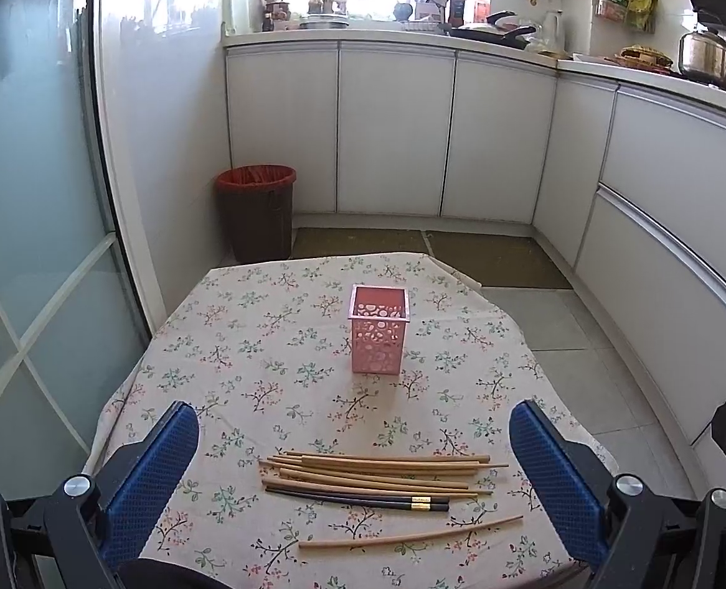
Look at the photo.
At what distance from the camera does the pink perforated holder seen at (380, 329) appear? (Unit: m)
about 0.445 m
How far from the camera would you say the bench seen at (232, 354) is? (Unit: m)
about 0.537 m
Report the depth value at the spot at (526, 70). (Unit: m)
about 1.081 m
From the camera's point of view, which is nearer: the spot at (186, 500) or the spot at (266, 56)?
the spot at (186, 500)
